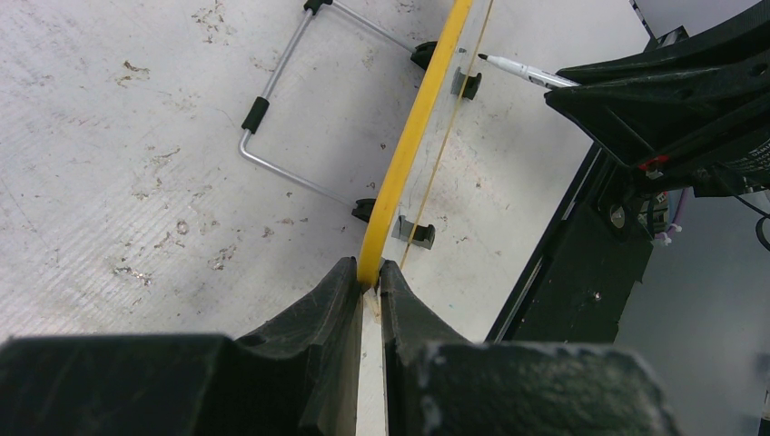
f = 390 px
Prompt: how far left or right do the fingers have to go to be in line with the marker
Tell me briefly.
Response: Close to 121 mm to the right.

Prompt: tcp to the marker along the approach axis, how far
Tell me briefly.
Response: 173 mm along the approach axis.

